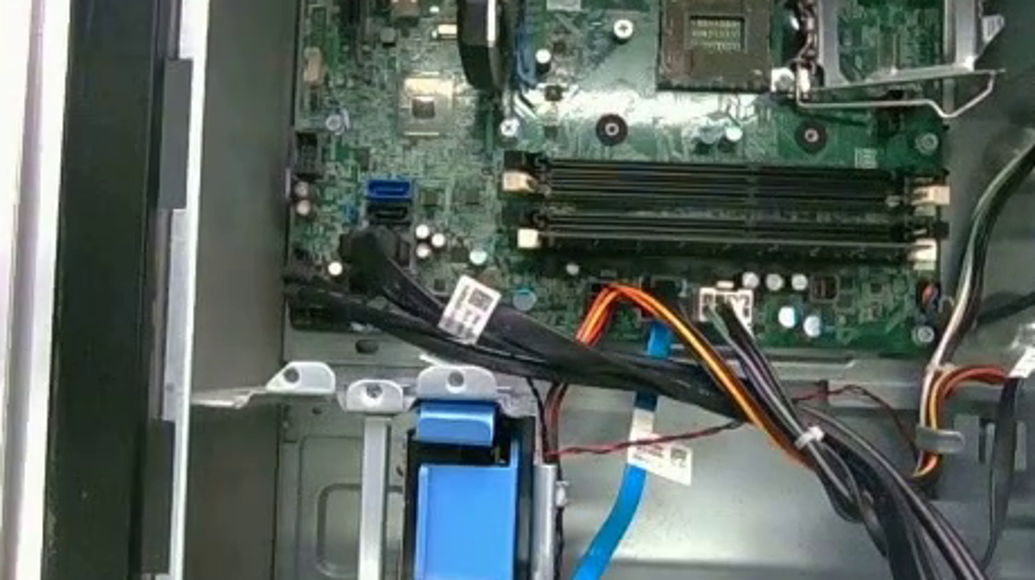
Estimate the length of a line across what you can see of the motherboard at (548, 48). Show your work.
Physical span ≈ 23.7 cm
Opposite edges: (302, 33), (953, 73)
Span in the image = √((953 - 302)² + (73 - 33)²) = 652 px
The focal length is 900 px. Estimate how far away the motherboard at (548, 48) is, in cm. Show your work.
Depth = focal length × physical span / span in the image = 900 × 23.7 / 652 = 32.7 cm
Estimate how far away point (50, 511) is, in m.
0.179
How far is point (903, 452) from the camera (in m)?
0.330
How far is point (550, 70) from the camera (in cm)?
33.8
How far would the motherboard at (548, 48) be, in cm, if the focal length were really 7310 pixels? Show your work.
Depth = focal length × physical span / span in the image = 7310 × 23.7 / 652 = 265.7 cm
